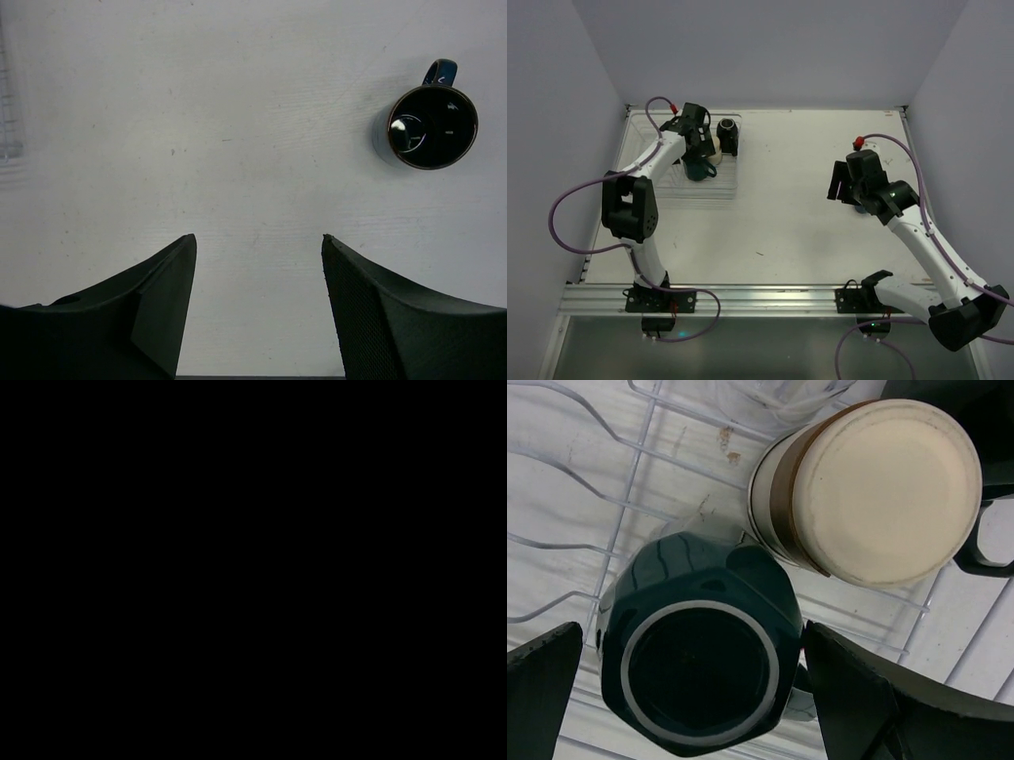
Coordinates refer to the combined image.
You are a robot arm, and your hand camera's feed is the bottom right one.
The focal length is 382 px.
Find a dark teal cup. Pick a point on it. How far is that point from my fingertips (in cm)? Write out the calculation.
Where the fingertips would meet: at (688, 651), depth ≈ 14.8 cm
Dark teal cup: at (699, 678), depth ≈ 11.2 cm
Forward = object depth - fingertip depth = 11.2 - 14.8 = -3.6 cm
Right of the fingertips ≈ 0.5 cm
Down from the fingertips ≈ 0.2 cm
Straight-line distance = √(forward² + right² + down²) = √((-3.6)² + 0.5² + 0.2²) = 3.6 cm
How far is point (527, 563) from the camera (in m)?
0.246
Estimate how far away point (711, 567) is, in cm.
11.1
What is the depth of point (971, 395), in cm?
13.5
